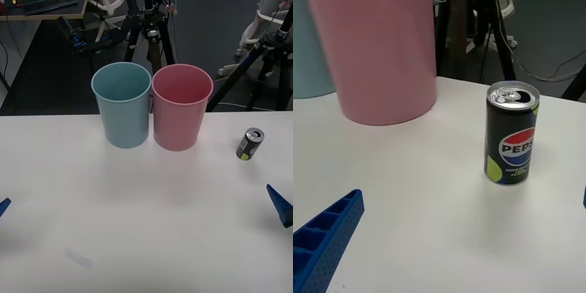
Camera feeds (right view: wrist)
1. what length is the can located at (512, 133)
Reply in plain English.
The maximum extent of the can located at (512, 133) is roughly 4.5 inches.
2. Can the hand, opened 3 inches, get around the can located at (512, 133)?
yes
